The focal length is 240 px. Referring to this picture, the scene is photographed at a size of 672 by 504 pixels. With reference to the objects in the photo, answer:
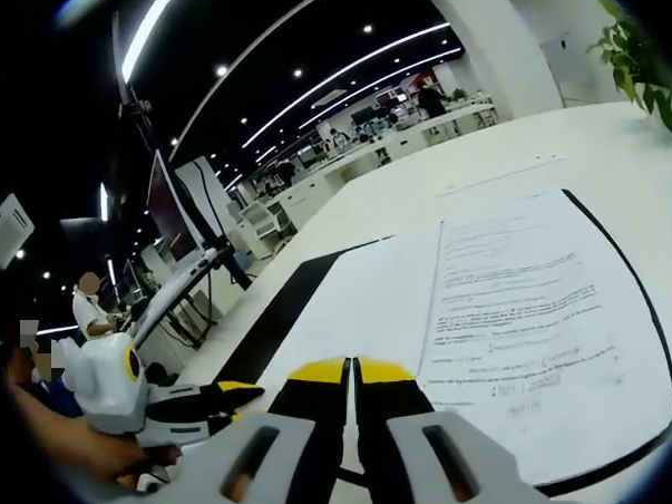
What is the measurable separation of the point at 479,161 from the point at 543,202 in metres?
0.30

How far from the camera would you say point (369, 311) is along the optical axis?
0.23 meters

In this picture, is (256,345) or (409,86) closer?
(256,345)

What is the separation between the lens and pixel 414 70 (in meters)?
4.75

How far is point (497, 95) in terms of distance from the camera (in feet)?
5.51

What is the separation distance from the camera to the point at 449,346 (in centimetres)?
14.4

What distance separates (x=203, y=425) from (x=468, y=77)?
286.63 inches

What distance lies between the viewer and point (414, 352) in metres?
0.16

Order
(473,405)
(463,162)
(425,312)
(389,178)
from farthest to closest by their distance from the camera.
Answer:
(389,178), (463,162), (425,312), (473,405)

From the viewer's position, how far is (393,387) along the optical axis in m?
0.08

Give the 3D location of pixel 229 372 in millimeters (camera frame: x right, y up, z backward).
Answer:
(-153, -169, -276)

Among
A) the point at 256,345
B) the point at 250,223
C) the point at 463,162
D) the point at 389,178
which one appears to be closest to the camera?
the point at 256,345

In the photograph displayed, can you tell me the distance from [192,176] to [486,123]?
229.30 inches

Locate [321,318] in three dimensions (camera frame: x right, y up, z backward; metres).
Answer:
(-0.018, -0.079, -0.275)

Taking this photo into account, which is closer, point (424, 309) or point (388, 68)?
point (424, 309)

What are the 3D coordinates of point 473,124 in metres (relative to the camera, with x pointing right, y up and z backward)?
(2.575, 2.461, -3.448)

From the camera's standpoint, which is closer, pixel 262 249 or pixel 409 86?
pixel 262 249

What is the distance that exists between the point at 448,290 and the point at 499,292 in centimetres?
4.9

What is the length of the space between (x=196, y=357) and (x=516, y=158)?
75.9 cm

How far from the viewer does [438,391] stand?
0.12 m

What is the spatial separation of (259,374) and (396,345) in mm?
170

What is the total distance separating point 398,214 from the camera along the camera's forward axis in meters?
0.42

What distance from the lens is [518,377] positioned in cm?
9.2
